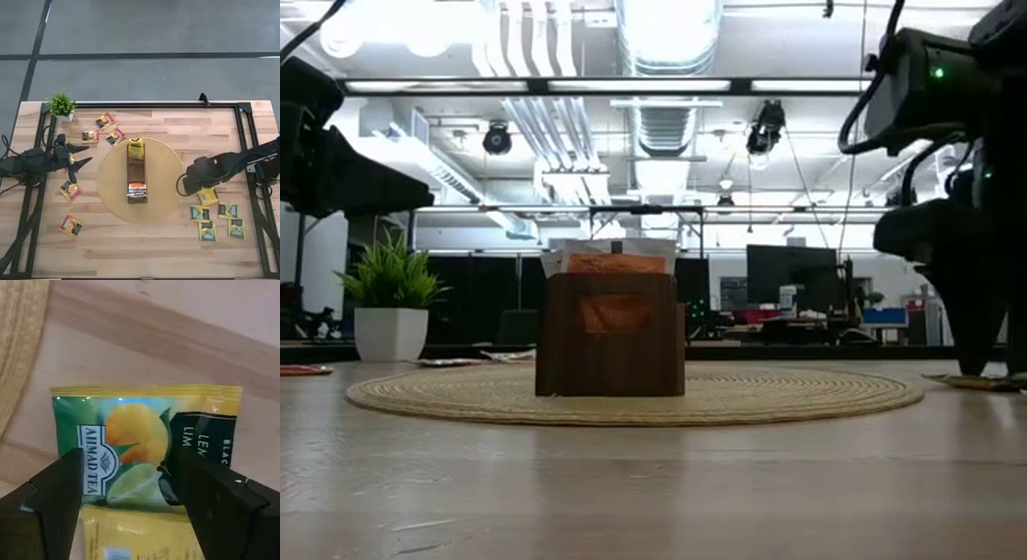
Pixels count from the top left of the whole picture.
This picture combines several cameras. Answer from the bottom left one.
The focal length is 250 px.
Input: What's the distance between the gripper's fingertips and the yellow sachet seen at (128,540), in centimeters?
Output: 4.6 cm from the fingertips.
